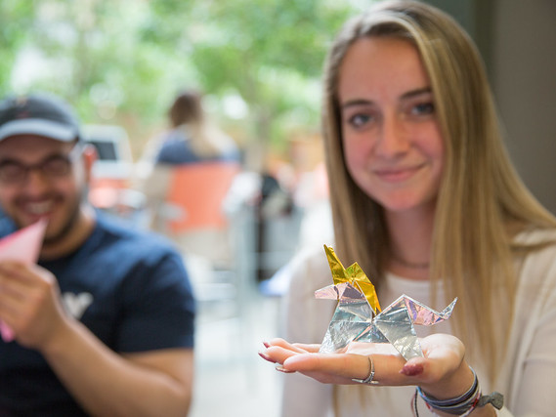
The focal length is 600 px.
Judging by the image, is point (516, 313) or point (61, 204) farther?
point (61, 204)

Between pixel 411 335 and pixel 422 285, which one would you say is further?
pixel 422 285

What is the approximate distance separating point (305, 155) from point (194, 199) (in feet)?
7.89

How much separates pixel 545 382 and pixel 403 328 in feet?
1.17

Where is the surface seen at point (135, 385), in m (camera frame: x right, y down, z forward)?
(-0.24, 0.30, 1.01)

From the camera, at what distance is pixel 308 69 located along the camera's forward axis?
16.1ft

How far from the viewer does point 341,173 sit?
0.86m

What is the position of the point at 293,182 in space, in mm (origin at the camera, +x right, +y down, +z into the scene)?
(127, -214, 4902)

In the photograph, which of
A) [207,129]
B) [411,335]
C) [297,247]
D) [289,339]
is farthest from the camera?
[297,247]

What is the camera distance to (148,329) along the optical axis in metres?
1.09

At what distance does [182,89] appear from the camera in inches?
136

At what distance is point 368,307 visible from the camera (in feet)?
1.58

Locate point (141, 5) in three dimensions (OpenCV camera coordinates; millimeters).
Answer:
(-1259, -1871, 5566)

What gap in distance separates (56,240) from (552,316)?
89 centimetres

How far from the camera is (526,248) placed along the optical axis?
2.77ft

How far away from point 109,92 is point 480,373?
5.79 m

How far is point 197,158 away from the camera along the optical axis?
10.3ft

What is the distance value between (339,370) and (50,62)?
5844mm

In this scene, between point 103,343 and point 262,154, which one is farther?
point 262,154

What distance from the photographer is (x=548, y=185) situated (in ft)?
5.23

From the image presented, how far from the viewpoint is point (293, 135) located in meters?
5.64

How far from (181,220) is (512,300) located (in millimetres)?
2383

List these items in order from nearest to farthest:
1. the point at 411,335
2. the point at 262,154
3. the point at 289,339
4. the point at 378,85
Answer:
1. the point at 411,335
2. the point at 378,85
3. the point at 289,339
4. the point at 262,154
